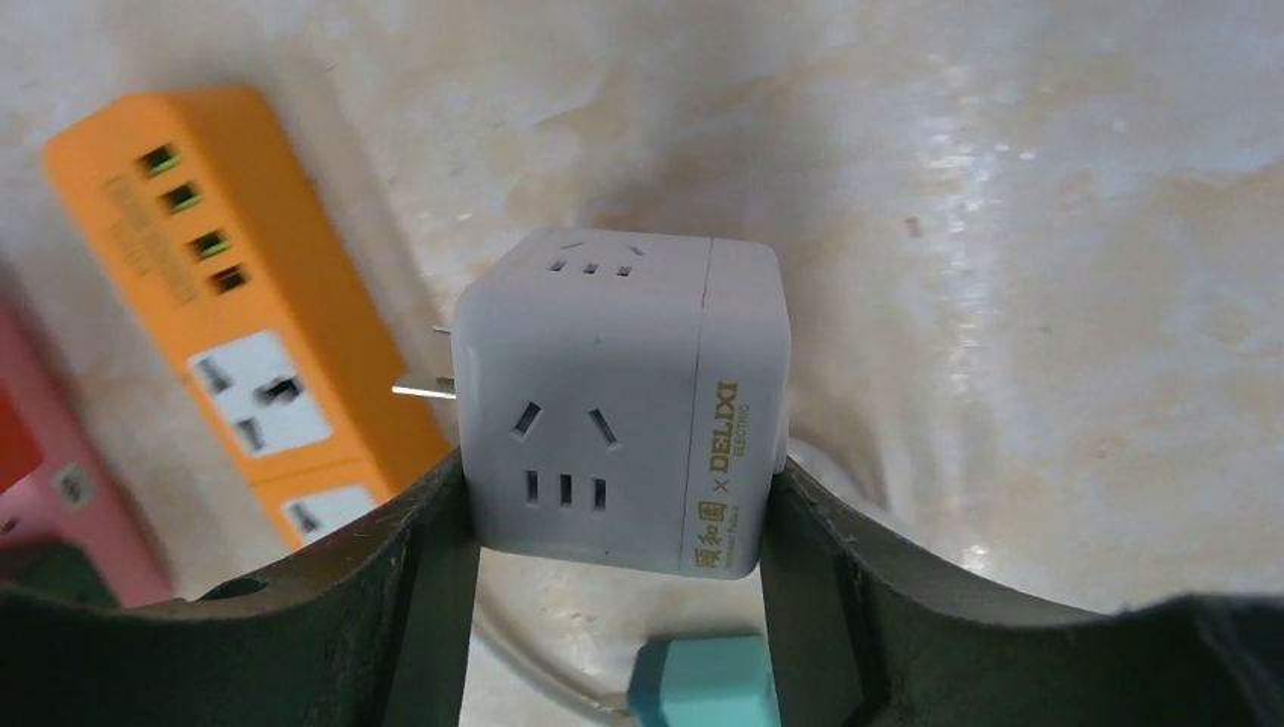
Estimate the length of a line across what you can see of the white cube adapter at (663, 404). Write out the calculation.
Physical size ≈ 5.6 cm
Edge pixels: (457, 390), (784, 413)
Size in pixels = √((784 − 457)² + (413 − 390)²) = 328 px
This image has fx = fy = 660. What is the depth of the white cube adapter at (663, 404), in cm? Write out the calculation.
Distance = focal length × physical size ÷ size in pixels = 660 × 5.6 ÷ 328 = 11.3 cm
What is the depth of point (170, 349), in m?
0.181
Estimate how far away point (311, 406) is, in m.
0.179
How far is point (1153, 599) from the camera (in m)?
0.184
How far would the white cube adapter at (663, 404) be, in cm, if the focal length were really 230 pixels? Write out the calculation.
Distance = focal length × physical size ÷ size in pixels = 230 × 5.6 ÷ 328 = 3.9 cm
